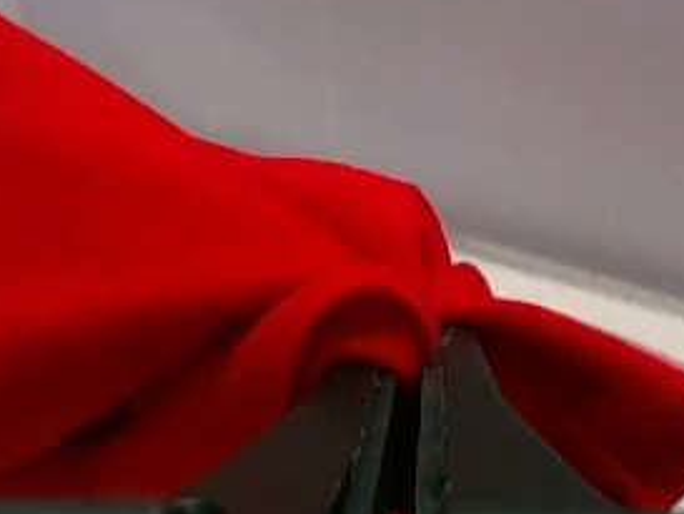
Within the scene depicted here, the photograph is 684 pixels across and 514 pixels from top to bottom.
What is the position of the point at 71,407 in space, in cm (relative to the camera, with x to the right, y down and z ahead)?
(-3.7, 2.1, 14.3)

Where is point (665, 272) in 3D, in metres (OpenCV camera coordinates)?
(0.289, 0.013, 0.851)

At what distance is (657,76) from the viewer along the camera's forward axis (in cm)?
73.7

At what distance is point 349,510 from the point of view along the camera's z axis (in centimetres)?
7.6

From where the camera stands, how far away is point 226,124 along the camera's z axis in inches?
40.87

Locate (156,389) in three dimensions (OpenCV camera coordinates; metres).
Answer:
(-0.026, 0.019, 0.144)

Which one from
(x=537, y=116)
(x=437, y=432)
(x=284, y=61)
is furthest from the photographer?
(x=284, y=61)

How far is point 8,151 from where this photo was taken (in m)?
0.15

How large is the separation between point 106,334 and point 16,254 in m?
0.02

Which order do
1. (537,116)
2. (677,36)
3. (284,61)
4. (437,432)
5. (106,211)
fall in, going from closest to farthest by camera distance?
(437,432), (106,211), (677,36), (537,116), (284,61)

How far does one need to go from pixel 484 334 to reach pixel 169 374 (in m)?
0.04

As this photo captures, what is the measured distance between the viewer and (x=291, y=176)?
0.15 m

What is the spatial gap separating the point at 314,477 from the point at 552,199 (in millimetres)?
810

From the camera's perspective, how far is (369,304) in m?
0.13

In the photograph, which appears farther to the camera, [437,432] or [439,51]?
[439,51]

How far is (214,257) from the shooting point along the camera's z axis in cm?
14.1

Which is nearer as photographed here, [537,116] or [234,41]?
[537,116]

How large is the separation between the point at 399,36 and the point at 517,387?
29.12 inches

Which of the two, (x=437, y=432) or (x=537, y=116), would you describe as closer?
(x=437, y=432)

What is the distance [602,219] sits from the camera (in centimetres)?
85.2

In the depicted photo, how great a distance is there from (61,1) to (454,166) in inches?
18.06

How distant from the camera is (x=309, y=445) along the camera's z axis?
3.63 inches

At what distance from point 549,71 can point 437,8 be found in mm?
108
